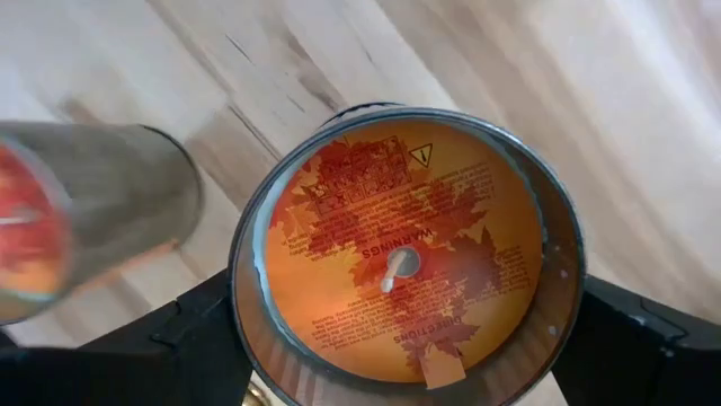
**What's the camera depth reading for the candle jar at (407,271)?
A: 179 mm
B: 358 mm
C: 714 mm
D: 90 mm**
D

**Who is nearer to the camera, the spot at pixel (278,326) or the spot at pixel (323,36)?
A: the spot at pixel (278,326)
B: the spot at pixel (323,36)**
A

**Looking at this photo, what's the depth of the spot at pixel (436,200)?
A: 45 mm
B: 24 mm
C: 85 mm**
C

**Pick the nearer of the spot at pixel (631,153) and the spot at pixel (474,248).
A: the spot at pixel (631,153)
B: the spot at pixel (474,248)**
B

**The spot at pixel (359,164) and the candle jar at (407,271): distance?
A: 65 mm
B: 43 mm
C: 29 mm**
C

